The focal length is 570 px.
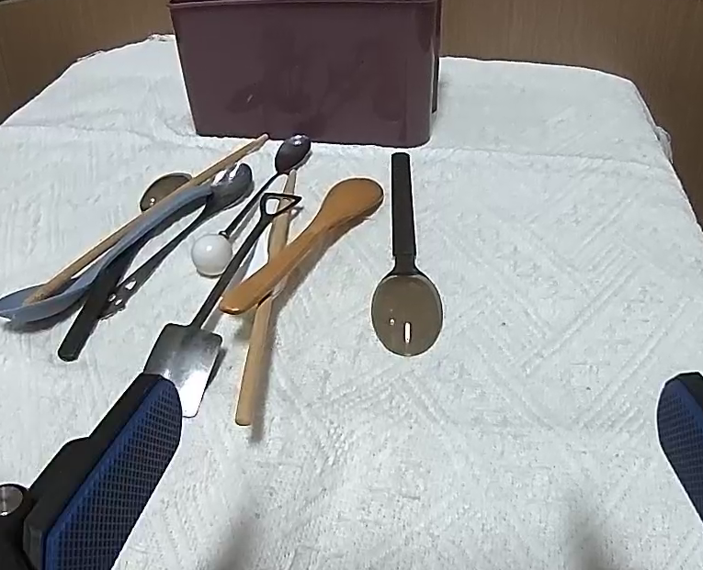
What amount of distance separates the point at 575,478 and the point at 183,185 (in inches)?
10.96

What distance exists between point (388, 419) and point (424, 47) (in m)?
0.230

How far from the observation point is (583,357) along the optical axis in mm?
234

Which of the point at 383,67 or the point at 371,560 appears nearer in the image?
the point at 371,560

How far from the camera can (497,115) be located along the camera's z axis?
0.403 m

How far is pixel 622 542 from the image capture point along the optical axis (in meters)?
0.169

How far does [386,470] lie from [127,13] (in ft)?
1.835

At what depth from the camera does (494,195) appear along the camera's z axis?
0.327 meters

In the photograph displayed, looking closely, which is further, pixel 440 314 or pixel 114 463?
pixel 440 314

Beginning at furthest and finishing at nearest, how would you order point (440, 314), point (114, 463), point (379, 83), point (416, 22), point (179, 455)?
point (379, 83), point (416, 22), point (440, 314), point (179, 455), point (114, 463)

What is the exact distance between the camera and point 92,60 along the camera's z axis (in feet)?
1.846

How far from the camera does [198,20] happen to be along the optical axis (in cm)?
34.3

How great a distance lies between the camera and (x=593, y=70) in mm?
456

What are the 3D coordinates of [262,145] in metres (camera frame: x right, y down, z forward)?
(-0.065, -0.097, 0.391)

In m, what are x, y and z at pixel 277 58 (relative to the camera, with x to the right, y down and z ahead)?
(-0.052, -0.147, 0.350)

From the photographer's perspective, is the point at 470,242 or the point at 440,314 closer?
the point at 440,314

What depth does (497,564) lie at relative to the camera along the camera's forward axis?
0.172 m

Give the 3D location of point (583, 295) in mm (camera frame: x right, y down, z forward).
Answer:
(113, 7, 262)

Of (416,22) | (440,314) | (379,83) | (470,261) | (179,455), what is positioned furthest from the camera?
(379,83)

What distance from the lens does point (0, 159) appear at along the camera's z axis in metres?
0.416

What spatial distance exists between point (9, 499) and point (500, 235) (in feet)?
0.891

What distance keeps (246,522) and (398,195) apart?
0.683 ft

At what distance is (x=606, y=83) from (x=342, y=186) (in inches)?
10.85
